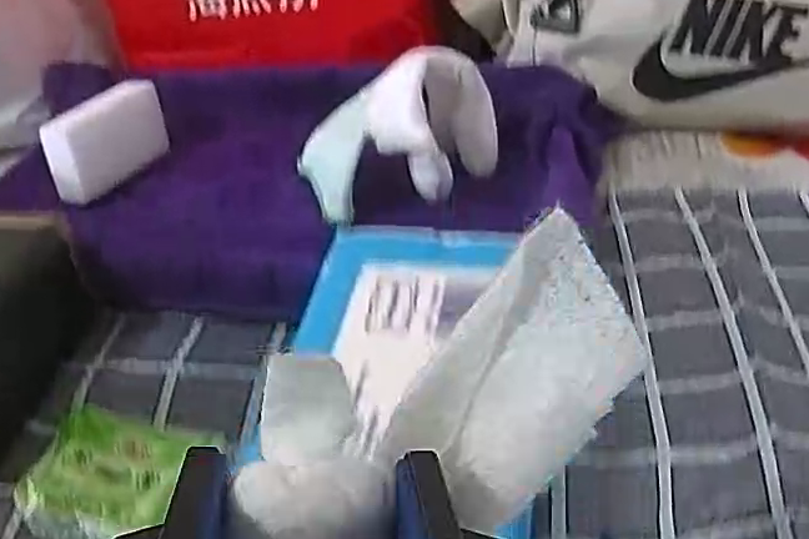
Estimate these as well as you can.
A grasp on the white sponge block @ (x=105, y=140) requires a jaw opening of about 5.7 cm.
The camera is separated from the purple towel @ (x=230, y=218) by 43.7 cm.
